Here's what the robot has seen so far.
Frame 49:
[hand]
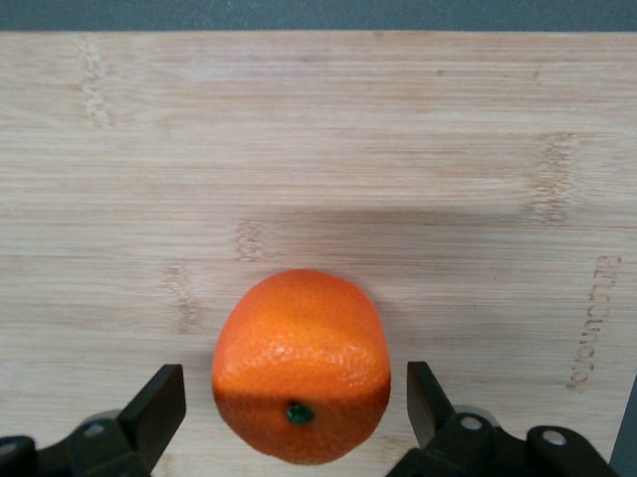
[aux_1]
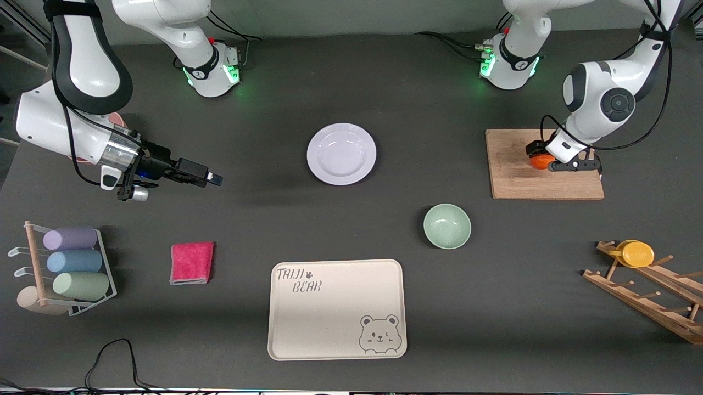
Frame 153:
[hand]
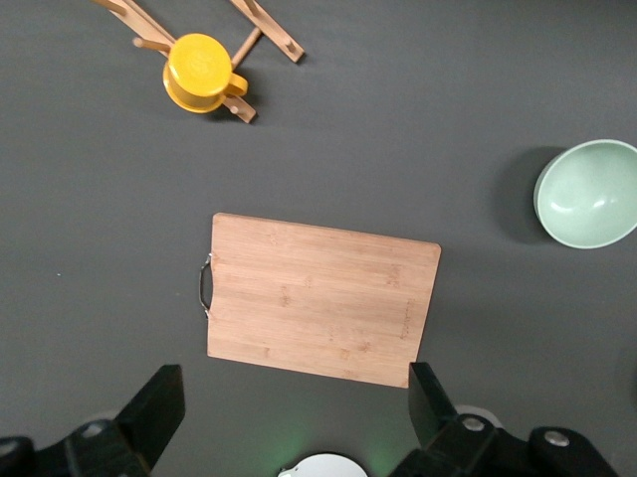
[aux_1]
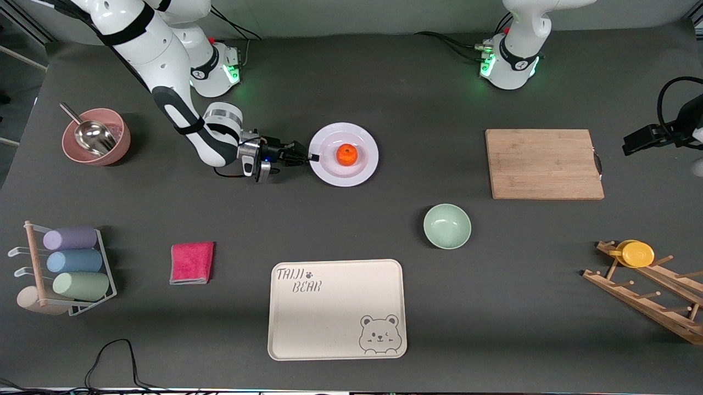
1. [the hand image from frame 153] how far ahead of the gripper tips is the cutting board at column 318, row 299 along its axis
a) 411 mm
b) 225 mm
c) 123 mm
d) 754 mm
a)
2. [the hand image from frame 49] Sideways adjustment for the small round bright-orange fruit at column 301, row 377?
Right 4 mm.
